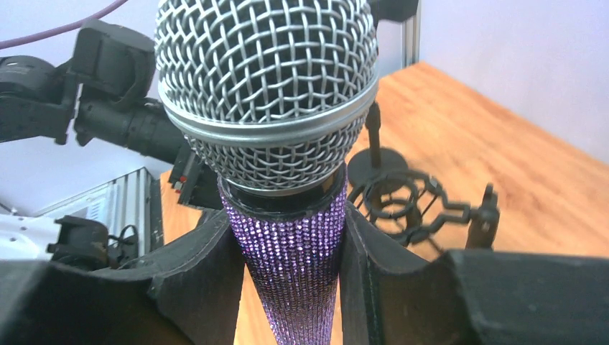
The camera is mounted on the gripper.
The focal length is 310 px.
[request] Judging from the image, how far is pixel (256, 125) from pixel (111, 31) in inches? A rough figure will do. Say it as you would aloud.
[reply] twelve inches
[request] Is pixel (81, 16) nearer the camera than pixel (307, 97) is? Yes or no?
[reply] no
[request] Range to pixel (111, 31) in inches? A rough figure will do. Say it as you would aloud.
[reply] eleven inches
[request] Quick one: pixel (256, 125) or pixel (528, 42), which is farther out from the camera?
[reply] pixel (528, 42)
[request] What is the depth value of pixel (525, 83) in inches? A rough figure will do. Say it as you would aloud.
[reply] twenty-one inches
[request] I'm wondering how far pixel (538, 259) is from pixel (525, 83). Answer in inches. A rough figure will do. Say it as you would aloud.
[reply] twenty-six inches
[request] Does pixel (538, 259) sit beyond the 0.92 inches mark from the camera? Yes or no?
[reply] yes
